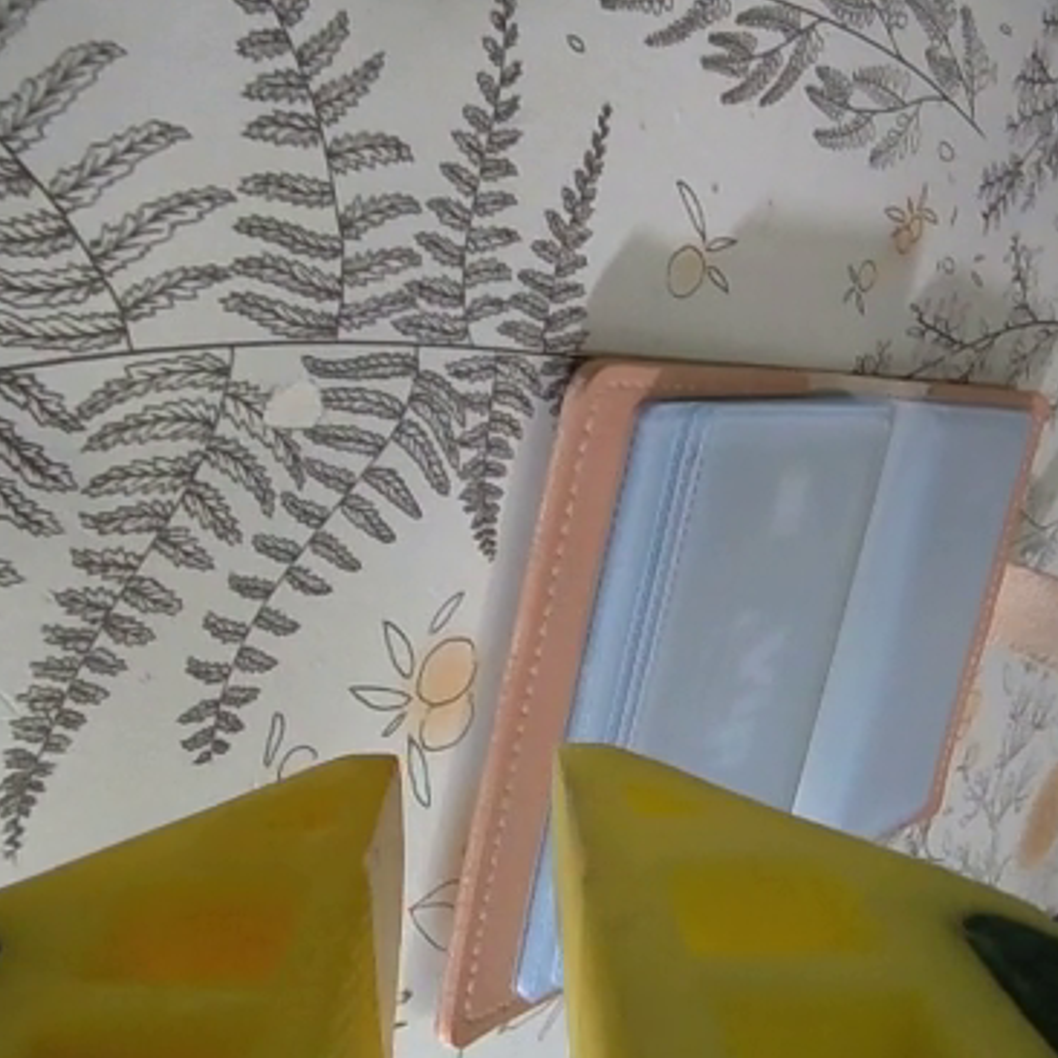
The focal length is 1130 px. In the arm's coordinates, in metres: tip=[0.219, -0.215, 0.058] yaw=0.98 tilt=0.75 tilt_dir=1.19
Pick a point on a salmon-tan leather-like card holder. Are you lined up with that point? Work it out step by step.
Salmon-tan leather-like card holder: pixel (767, 576)
Spot straight below the gripper: (206, 616)
Gap right in the picture: about 0.092 m
Gap up in the picture: about -0.024 m (measured parallel to the ground, though from here the point appears above the landing spot)
Picture right, in the arm's axes = (cos(yaw), sin(yaw)) = (cos(0.98), sin(0.98)) = (0.557, 0.830)
Picture up, in the arm's axes = (-sin(yaw), cos(yaw)) = (-0.830, 0.557)
Move = gap right * picture right + gap up * picture up = 0.092 * (0.557, 0.830) + (-0.024) * (-0.830, 0.557) = (0.071, 0.063) m
Goal = tip + move = (0.219, -0.215) + (0.071, 0.063) = (0.290, -0.152) m
Length of the move = sqrt(0.071^2 + 0.063^2) = 0.095 m
Lined up (within 0.02 m)? 0.095 >= 0.02, so no
